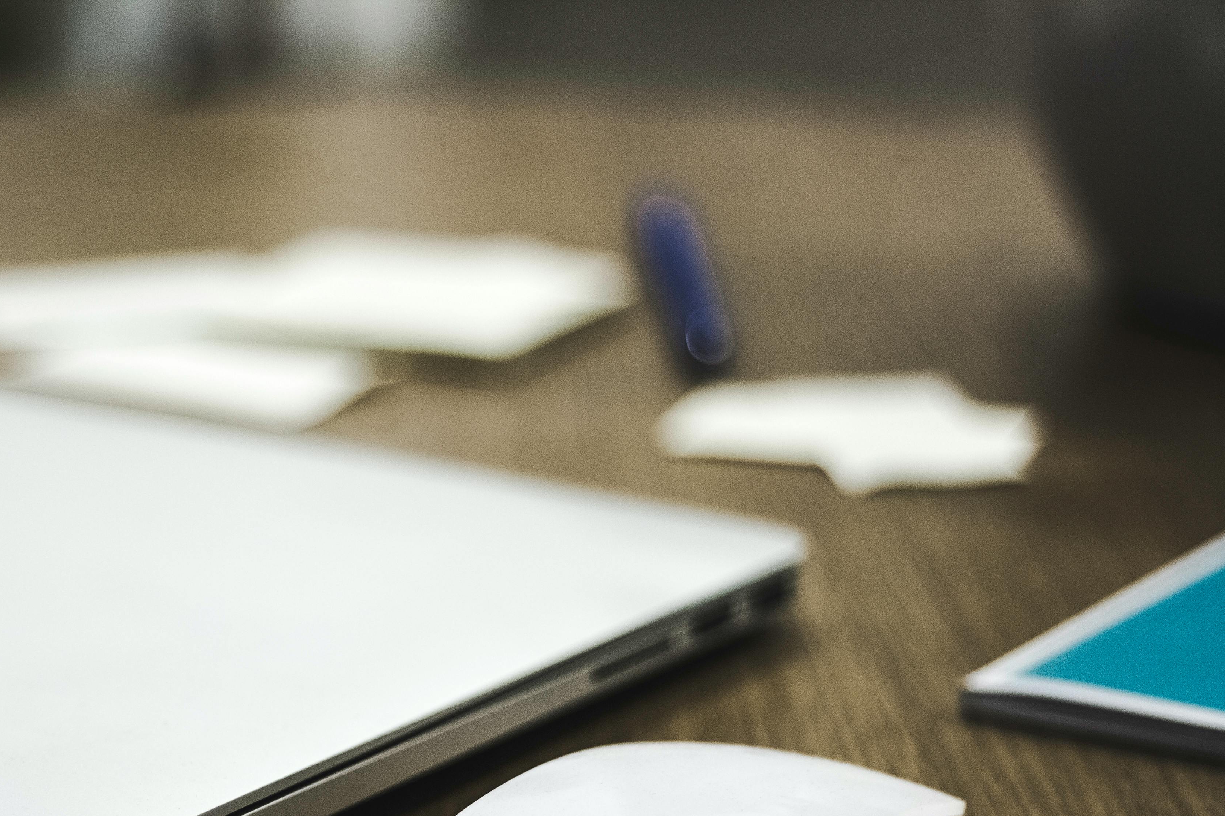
The white sticky note at column 430, row 292 has a depth from the camera of 29.1 inches.
Measured from the camera, the blue pen is 28.0 inches away.
The range from the camera to point column 1018, row 744 is 18.8 inches.
